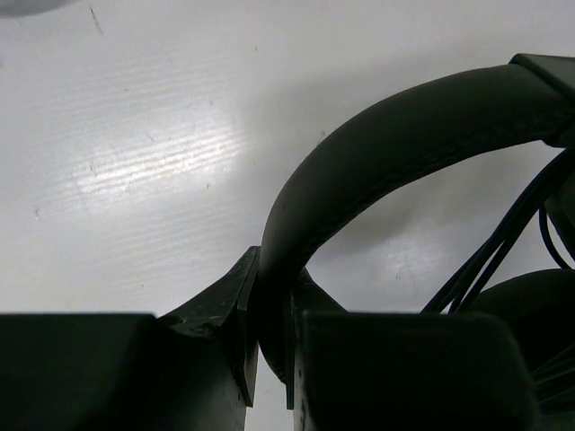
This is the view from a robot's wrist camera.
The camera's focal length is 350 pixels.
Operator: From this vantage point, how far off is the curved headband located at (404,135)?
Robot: about 83 millimeters
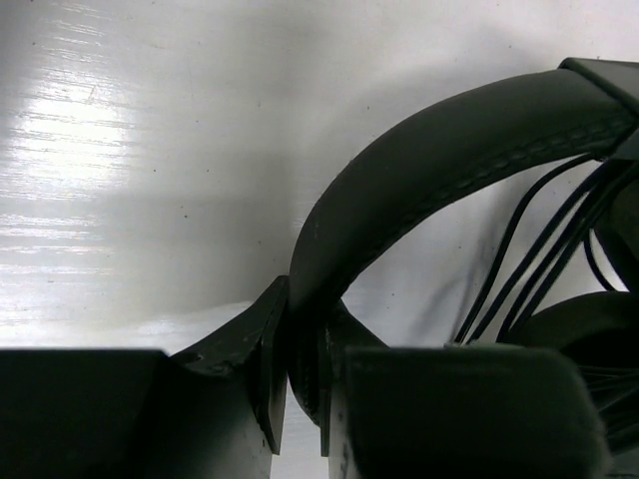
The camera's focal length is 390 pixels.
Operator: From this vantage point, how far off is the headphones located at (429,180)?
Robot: about 82 millimeters
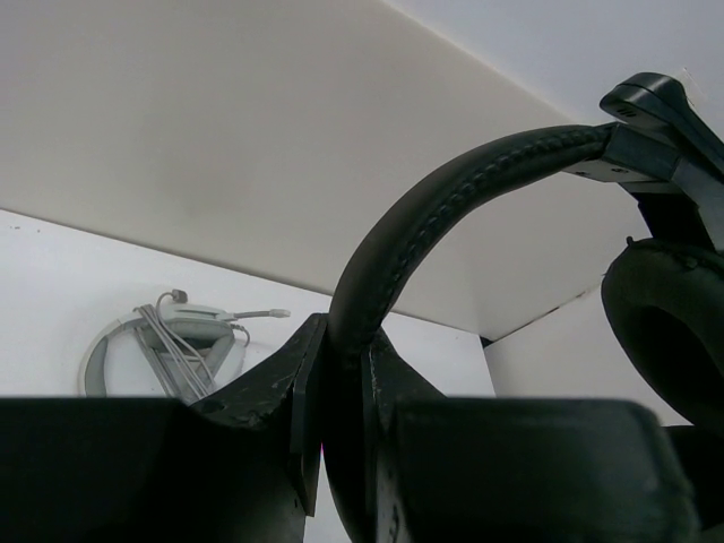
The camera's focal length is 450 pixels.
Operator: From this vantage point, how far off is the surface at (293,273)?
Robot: about 812 millimeters
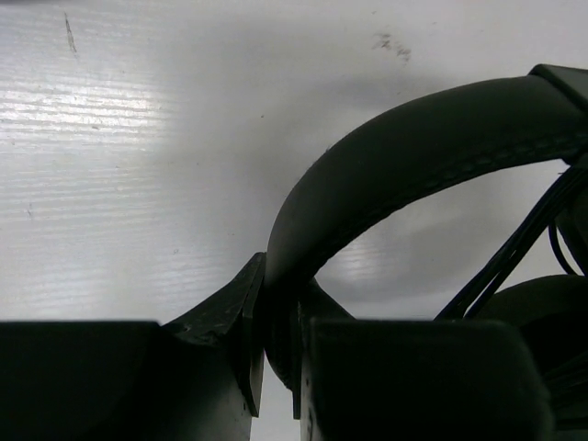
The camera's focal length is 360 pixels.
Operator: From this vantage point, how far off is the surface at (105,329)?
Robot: about 35 millimeters
